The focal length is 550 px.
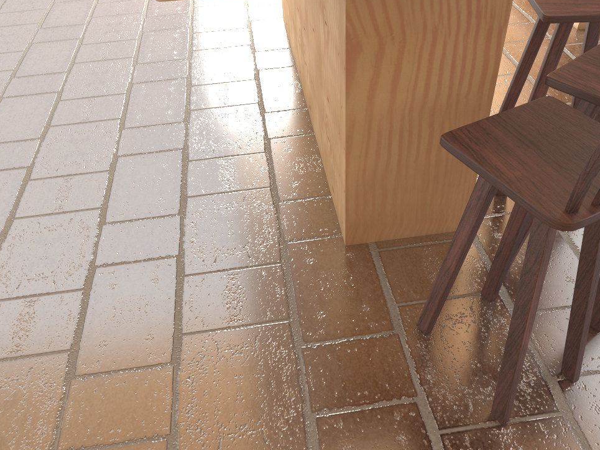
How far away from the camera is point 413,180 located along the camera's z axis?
2.18 metres

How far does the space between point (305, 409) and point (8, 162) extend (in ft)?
7.15

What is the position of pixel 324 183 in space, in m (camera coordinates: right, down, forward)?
(0.12, -0.20, 2.69)

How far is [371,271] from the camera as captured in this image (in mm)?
2252

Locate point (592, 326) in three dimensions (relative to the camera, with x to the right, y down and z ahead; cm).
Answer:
(106, 37, 199)

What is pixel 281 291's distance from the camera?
2.20m

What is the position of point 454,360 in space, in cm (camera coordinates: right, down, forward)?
(54, 47, 193)

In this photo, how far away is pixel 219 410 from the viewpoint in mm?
1837

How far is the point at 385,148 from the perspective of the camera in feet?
6.74

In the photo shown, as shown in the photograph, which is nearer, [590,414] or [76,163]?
[590,414]

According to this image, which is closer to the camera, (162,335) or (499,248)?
(499,248)

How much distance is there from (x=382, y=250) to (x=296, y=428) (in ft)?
2.83

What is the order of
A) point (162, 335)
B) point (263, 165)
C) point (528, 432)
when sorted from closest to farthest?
point (528, 432) < point (162, 335) < point (263, 165)

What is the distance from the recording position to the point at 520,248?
2.14 m

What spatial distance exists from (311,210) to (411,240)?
19.0 inches

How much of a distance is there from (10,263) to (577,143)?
2239 millimetres

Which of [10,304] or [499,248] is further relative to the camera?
[10,304]

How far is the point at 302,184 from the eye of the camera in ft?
8.86

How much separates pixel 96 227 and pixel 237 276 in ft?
2.51

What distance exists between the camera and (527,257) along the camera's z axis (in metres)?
1.42

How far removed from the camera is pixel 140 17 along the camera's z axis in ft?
14.4

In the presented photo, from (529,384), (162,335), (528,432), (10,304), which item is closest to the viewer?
(528,432)

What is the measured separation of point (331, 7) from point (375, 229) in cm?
90
